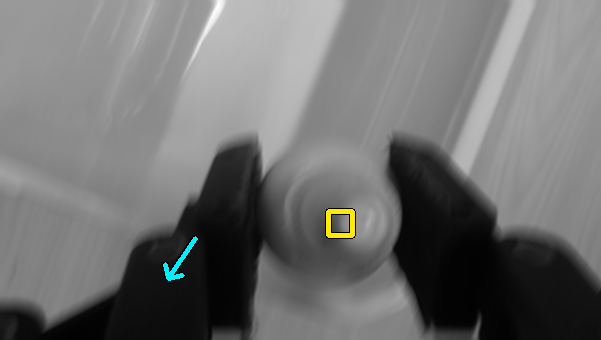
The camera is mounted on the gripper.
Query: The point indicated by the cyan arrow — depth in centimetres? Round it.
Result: 6
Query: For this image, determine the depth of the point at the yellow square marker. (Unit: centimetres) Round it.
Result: 8
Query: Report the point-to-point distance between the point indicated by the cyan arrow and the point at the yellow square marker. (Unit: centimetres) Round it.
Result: 3
